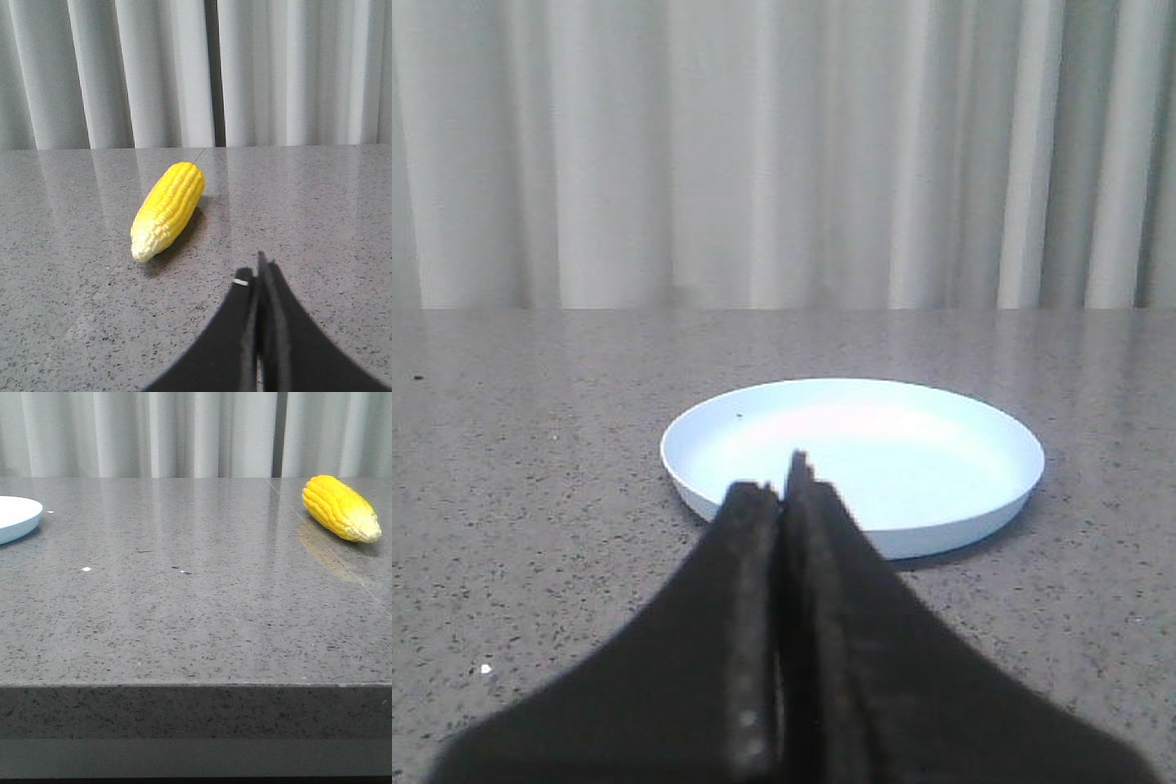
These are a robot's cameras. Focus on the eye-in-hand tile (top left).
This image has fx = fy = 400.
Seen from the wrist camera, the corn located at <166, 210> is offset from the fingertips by 81 millimetres left.
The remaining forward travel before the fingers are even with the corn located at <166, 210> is 232 millimetres.
